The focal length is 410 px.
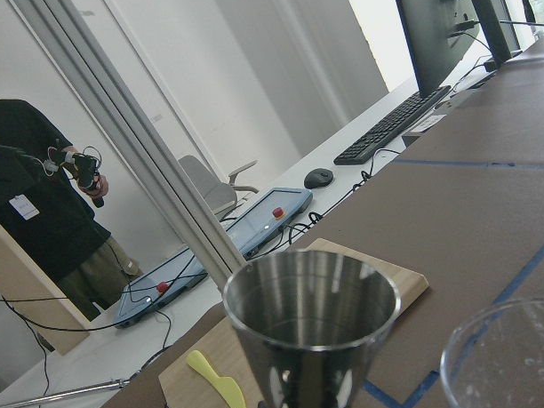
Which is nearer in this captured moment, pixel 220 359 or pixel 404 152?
pixel 220 359

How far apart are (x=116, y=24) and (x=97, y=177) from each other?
4.870 ft

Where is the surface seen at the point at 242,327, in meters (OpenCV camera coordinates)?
(-0.012, 0.048, 0.162)

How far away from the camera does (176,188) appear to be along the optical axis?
0.639 meters

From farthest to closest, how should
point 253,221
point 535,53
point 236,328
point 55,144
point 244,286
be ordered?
1. point 55,144
2. point 253,221
3. point 535,53
4. point 244,286
5. point 236,328

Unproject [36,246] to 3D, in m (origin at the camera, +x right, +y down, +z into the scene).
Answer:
(-0.820, 0.149, 1.442)

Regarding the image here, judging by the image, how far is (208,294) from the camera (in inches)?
39.63

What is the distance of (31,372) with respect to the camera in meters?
1.186

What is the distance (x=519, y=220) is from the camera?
1.637 ft

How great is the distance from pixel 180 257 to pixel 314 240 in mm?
625

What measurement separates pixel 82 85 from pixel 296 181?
33.37 inches

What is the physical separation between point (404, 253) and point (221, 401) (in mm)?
300

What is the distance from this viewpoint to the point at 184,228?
65.2 cm

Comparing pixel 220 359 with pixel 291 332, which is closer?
pixel 291 332

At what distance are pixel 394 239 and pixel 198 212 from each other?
302 millimetres

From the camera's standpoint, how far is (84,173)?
117.9 cm

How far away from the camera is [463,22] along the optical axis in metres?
1.094

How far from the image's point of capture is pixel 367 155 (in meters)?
1.192

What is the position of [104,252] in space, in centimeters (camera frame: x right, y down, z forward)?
(-62.6, 17.9, 155.0)

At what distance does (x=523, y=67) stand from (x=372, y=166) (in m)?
0.407

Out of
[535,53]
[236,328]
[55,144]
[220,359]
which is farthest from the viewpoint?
[55,144]

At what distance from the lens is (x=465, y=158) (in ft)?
2.272

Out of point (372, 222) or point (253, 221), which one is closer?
point (372, 222)
